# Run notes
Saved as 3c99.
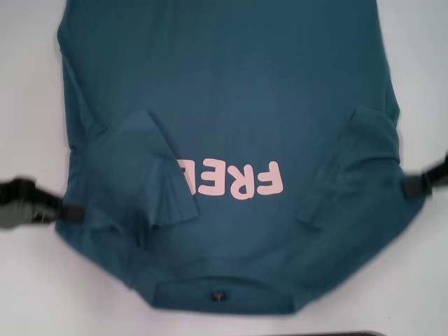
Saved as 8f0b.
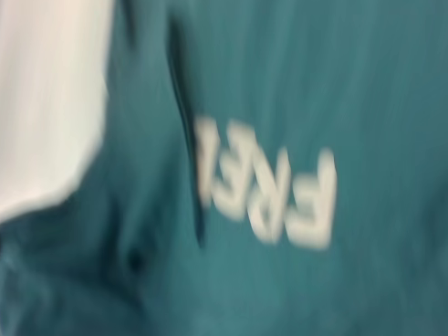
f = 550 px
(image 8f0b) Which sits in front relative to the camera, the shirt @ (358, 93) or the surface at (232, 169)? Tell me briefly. The closer one is the shirt @ (358, 93).
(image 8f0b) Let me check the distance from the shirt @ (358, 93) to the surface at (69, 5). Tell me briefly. About 44.2cm.
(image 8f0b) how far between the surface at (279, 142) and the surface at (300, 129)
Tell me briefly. My estimate is 1.8cm.
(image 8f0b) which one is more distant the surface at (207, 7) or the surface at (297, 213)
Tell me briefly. The surface at (207, 7), by depth.
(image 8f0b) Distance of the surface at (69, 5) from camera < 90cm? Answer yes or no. yes
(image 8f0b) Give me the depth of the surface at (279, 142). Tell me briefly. Roughly 33.9cm.
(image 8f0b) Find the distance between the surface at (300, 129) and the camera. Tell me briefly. The depth is 32.7cm.
